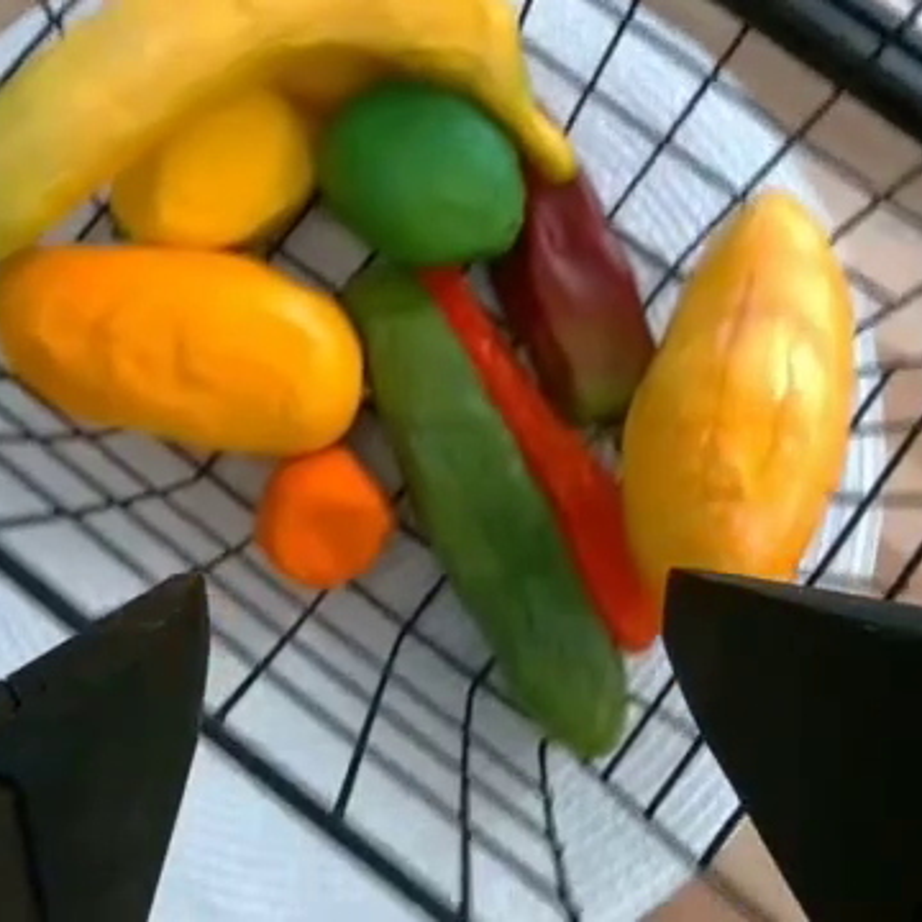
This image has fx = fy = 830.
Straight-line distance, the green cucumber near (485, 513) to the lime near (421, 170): 99 millimeters.
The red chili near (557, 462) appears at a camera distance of 249 millimeters.
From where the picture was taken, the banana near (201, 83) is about 221 millimeters away.
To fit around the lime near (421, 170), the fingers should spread 59 millimeters.
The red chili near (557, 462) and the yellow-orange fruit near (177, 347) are 115 millimeters apart.
